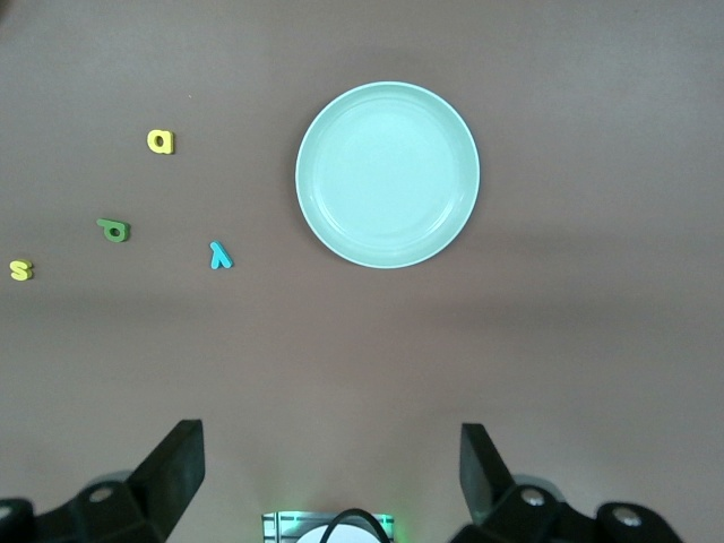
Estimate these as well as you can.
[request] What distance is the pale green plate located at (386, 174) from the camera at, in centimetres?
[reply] 49.2 cm.
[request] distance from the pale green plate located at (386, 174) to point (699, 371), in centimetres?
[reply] 49.9 cm.
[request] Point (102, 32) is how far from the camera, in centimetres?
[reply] 44.6 cm.
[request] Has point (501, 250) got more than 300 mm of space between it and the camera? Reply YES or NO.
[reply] YES.
